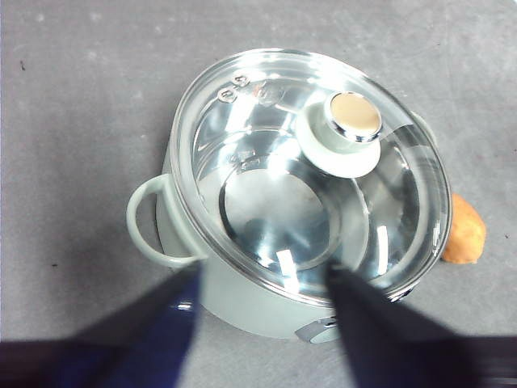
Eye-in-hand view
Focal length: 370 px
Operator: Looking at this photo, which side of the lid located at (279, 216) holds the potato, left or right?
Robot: right
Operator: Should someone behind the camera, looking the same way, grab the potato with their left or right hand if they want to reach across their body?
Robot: left
